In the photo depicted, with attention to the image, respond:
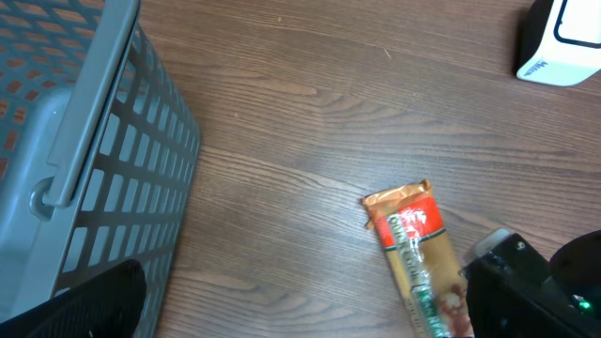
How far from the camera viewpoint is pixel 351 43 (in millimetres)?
459

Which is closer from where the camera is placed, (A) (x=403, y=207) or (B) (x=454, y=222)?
(A) (x=403, y=207)

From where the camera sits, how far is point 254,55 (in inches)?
17.95

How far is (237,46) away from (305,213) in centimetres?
27.0

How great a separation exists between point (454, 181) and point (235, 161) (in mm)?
307

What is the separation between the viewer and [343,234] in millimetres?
411

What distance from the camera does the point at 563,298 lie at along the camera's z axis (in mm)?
175

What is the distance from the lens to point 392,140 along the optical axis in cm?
43.3

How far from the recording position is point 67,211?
0.521ft

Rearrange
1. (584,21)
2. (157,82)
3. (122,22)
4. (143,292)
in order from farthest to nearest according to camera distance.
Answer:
1. (584,21)
2. (157,82)
3. (122,22)
4. (143,292)

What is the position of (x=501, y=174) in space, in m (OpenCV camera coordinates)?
(0.281, 0.006, 0.424)

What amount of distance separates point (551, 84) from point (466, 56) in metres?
0.130

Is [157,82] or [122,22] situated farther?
[157,82]

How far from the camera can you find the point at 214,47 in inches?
18.06

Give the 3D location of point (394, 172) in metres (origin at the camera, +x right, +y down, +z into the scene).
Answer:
(0.130, 0.003, 0.425)

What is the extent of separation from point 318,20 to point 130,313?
0.473m

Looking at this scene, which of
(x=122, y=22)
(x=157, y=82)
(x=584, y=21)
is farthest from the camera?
(x=584, y=21)

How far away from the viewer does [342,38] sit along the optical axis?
46.0cm

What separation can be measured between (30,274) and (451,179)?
440mm

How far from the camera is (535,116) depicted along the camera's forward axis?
1.438ft

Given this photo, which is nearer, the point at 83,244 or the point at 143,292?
the point at 143,292

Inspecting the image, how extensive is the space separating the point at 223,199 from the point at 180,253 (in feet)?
0.299

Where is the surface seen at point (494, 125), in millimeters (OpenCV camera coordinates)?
(278, -64, 436)
